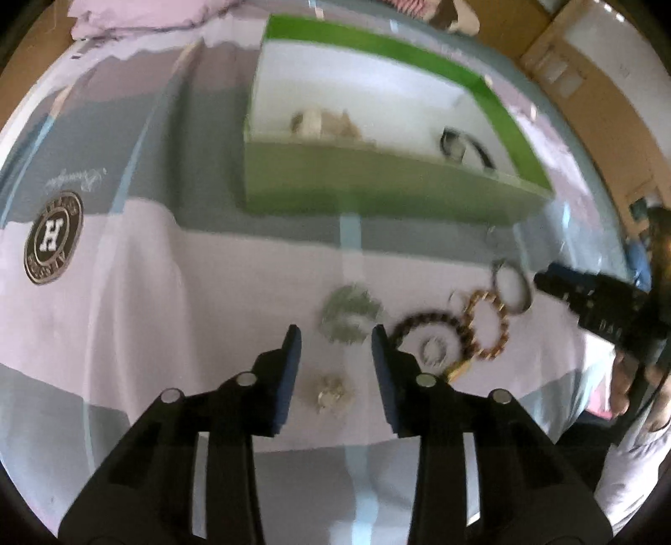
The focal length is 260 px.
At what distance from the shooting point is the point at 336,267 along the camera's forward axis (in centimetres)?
17.0

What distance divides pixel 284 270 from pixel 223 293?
0.135 feet

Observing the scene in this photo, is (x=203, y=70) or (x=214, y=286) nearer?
(x=214, y=286)

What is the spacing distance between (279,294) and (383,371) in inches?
3.23

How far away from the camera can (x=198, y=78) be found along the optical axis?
192mm

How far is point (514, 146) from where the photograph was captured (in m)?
0.218

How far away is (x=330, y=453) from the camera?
129mm

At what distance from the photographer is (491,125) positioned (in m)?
0.243

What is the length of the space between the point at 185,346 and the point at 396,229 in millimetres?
165

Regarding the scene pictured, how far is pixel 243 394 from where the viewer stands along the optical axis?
7.0 cm

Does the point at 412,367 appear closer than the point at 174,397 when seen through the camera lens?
No

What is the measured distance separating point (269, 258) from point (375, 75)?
259mm

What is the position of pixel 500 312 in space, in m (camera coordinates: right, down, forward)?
(0.152, 0.043, 0.200)

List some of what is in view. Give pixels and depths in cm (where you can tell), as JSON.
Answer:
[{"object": "amber bead bracelet", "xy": [501, 335]}, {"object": "dark bead bracelet", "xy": [419, 320]}, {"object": "small silver trinket", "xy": [329, 390], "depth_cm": 14.3}]

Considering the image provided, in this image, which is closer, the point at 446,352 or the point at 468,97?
the point at 446,352

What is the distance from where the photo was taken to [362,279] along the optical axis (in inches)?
6.78

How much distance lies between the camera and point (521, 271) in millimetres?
227

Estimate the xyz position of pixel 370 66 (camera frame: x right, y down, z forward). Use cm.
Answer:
(4.1, -23.5, 23.4)
